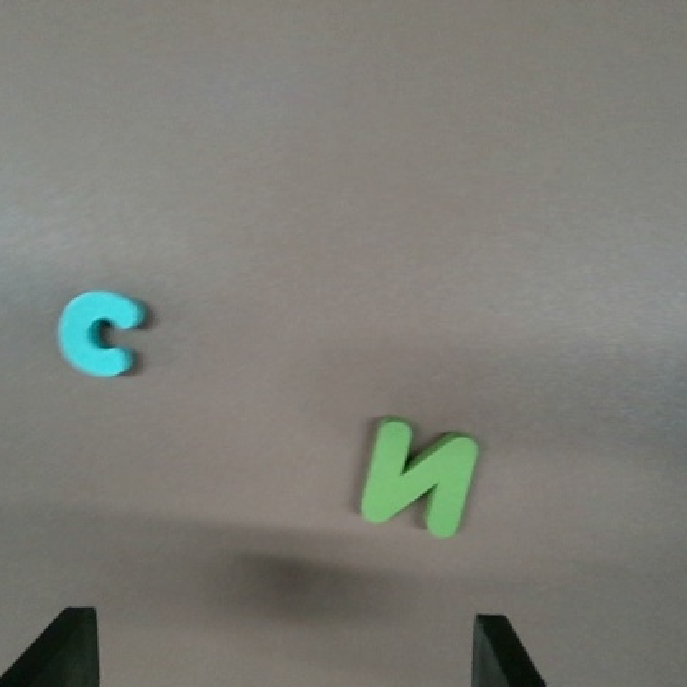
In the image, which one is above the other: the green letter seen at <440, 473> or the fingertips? The green letter seen at <440, 473>.
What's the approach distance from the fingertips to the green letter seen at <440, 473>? Roughly 1.2 inches.
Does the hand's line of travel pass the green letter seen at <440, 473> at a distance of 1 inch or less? No.
